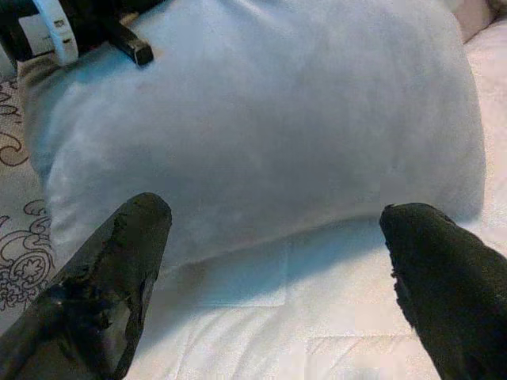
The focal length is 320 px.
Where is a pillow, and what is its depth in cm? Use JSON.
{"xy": [279, 119], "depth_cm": 20.6}
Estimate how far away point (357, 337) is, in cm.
25.3
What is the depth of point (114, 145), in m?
0.20
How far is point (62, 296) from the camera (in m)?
0.06
